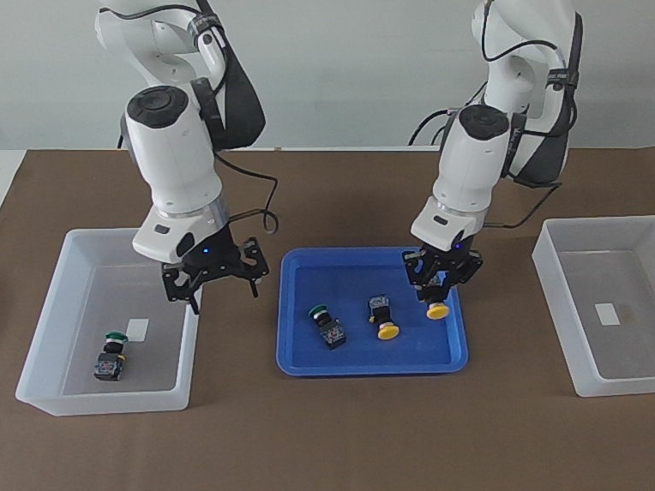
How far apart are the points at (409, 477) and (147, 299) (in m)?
0.570
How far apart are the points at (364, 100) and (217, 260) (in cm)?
135.2
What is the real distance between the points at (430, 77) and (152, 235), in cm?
143.9
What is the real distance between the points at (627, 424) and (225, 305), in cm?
73.2
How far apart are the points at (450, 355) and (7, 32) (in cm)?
166.1
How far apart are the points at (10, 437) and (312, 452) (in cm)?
48.4
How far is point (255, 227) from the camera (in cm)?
110.4
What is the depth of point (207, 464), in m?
0.824
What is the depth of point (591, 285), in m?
1.030
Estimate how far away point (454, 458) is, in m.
0.838
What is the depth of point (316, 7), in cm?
161.5
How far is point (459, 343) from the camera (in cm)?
93.8
